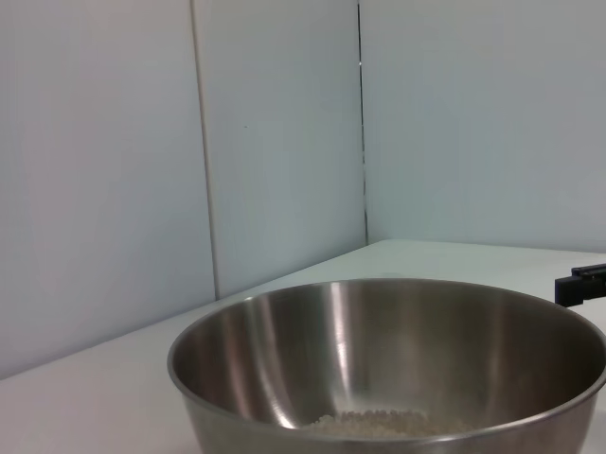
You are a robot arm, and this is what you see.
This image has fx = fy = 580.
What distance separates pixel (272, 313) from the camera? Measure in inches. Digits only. 15.2
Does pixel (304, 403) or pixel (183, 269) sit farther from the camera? pixel (183, 269)
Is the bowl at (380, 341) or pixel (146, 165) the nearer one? bowl at (380, 341)
